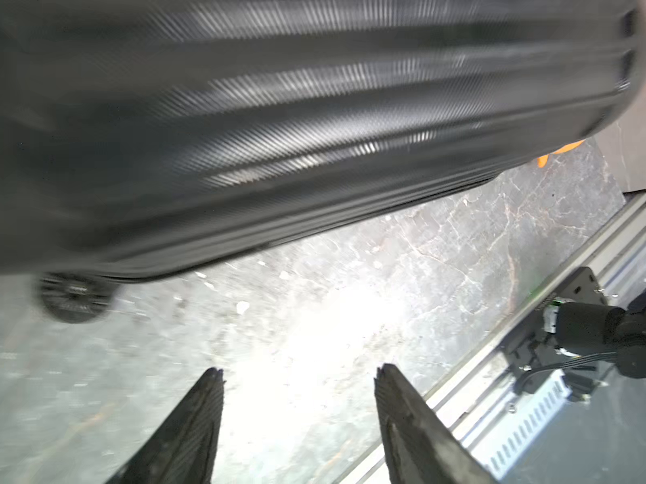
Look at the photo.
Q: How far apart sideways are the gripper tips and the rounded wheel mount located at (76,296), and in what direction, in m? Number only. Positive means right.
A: -0.200
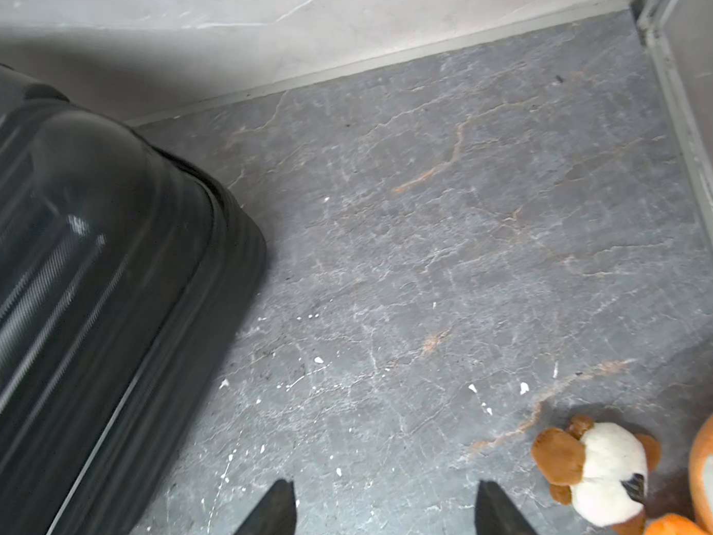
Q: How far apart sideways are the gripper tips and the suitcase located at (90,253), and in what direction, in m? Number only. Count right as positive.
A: -0.197
